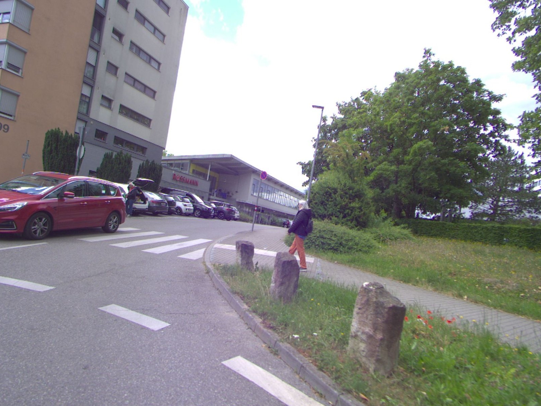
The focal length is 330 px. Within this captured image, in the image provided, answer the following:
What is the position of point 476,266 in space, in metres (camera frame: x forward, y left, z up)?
(10.43, -6.24, -1.88)

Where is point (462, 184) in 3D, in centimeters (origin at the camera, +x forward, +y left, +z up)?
(2734, -1517, 137)

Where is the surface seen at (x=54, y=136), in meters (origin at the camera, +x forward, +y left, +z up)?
(18.12, 12.04, 3.54)

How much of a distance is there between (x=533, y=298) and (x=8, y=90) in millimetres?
27058

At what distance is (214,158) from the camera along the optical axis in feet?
146

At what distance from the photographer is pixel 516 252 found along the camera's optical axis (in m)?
16.6

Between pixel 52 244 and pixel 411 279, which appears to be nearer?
pixel 52 244

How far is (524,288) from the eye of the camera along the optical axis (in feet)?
27.7

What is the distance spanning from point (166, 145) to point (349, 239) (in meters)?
27.3

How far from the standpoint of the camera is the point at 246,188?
51855 mm

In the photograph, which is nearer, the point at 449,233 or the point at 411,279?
the point at 411,279

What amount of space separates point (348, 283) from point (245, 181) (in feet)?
149

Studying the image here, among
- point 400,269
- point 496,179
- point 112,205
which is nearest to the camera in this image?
point 400,269

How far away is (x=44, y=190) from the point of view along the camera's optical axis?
31.9 feet

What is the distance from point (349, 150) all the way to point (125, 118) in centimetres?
2079

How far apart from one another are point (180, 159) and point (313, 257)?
38.4m

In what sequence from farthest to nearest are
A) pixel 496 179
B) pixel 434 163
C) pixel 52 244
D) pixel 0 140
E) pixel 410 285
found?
pixel 496 179 > pixel 434 163 > pixel 0 140 > pixel 410 285 > pixel 52 244

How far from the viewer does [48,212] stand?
26.5 ft

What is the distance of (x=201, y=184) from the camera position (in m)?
42.4

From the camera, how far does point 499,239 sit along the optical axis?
68.5 feet

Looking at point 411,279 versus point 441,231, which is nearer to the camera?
point 411,279

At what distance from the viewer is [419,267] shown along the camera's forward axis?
10.1 metres

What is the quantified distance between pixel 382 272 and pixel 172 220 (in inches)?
531
